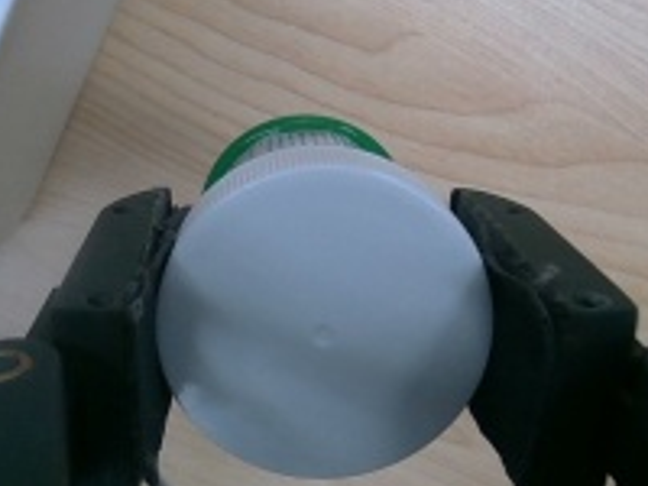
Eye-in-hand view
grey-capped bottle pixel	(315, 319)
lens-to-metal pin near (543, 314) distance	not found
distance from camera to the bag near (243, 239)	can't see any bag
